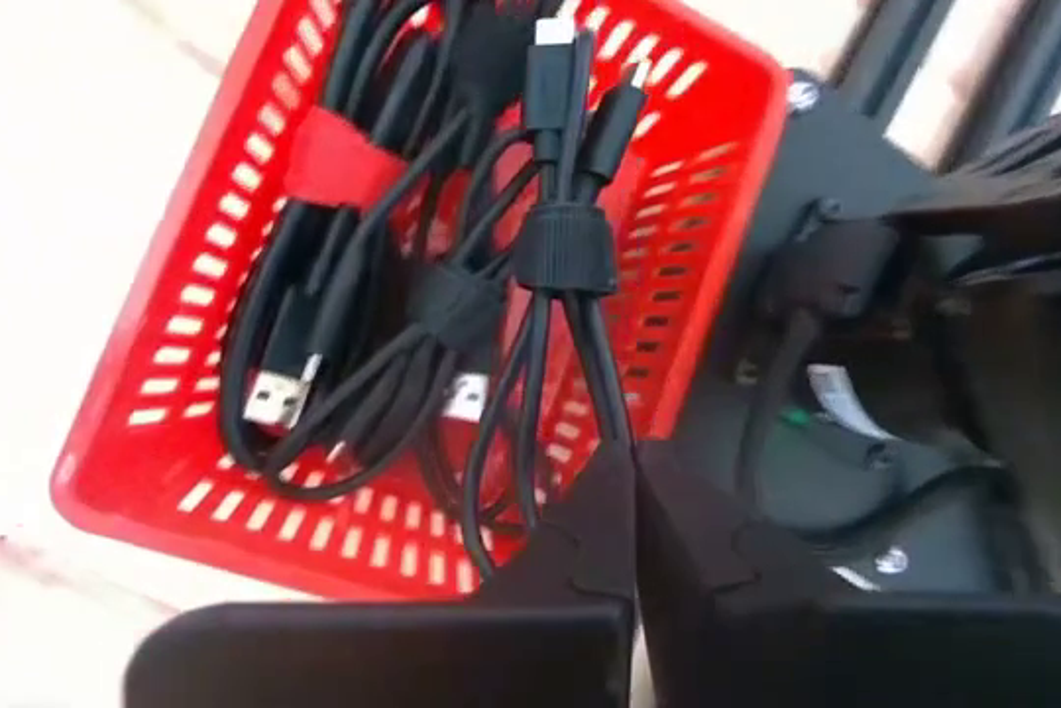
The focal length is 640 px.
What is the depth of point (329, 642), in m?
0.034
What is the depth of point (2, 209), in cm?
16.3
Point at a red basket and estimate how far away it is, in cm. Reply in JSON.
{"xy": [152, 490], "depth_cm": 13.1}
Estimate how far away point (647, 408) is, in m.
0.154
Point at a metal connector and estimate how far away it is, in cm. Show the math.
Pixel: (279, 392)
Edges: (250, 391), (302, 410)
Span in pixels = √((302 - 250)² + (410 - 391)²) = 55 px
Real span ≈ 1.2 cm
Distance = focal length × real span / span in pixels = 640 × 1.2 / 55 = 14.0 cm
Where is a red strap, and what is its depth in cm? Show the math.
Pixel: (344, 170)
Edges: (312, 202), (360, 135)
Span in pixels = √((360 - 312)² + (202 - 135)²) = 82 px
Real span ≈ 1.8 cm
Distance = focal length × real span / span in pixels = 640 × 1.8 / 82 = 14.0 cm
